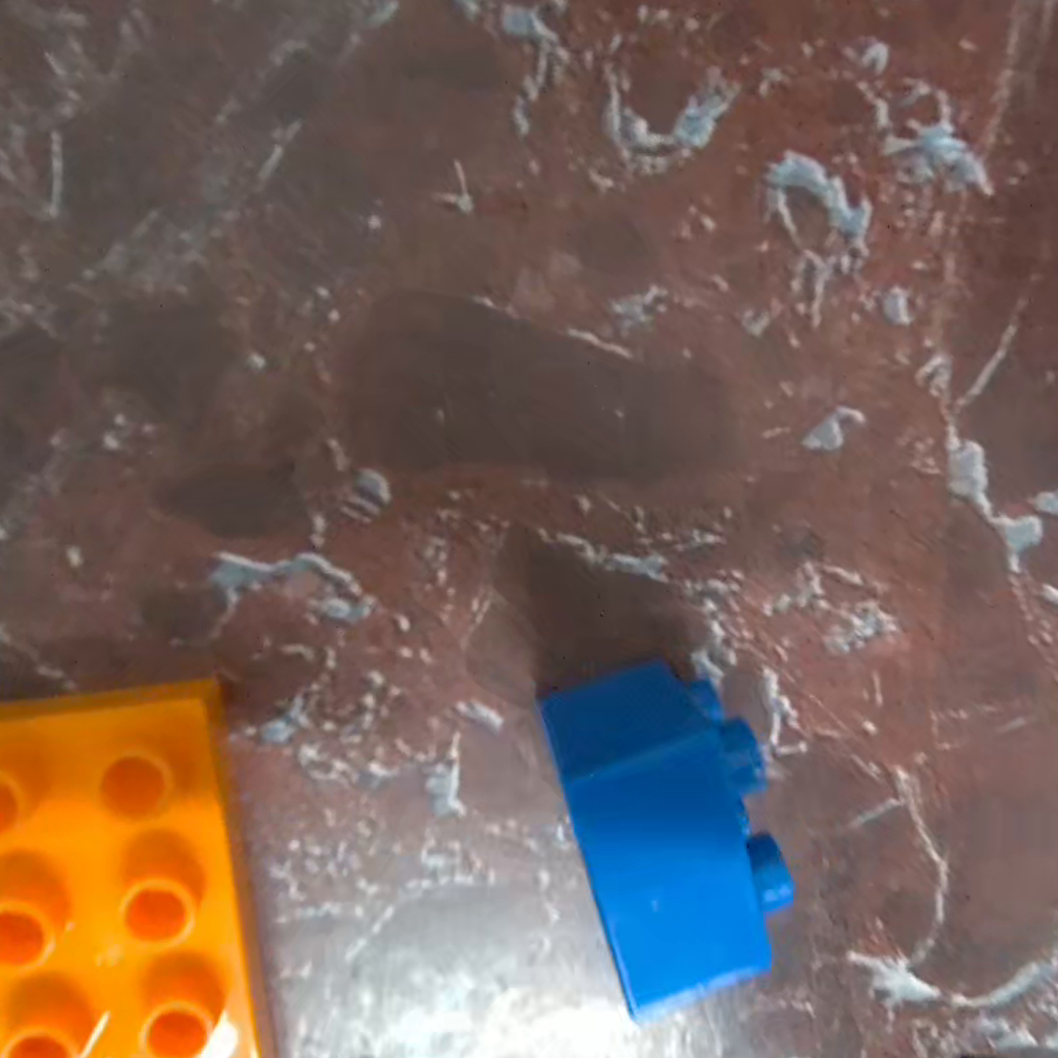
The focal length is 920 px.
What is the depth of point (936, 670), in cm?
15.1
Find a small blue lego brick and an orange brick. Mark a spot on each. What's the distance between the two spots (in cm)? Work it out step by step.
Small blue lego brick: at (657, 762), depth ≈ 10.9 cm
Orange brick: at (81, 791), depth ≈ 11.4 cm
Gap across the image ≈ 7.1 cm
Depth gap = 11.4 - 10.9 = 0.5 cm
Distance = sqrt(gap across the image^2 + depth gap^2) = sqrt(7.1^2 + 0.5^2) = 7.1 cm
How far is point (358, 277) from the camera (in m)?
0.120
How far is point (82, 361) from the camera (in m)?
0.115
